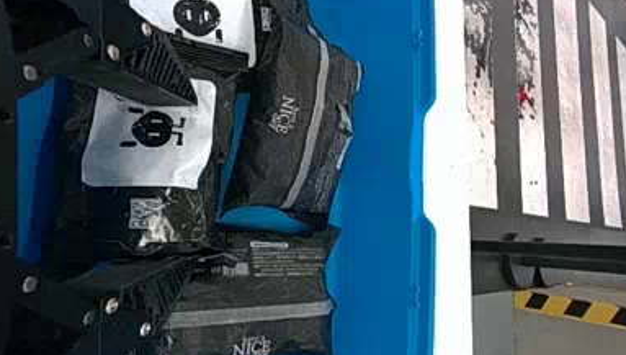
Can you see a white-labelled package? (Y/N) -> Y
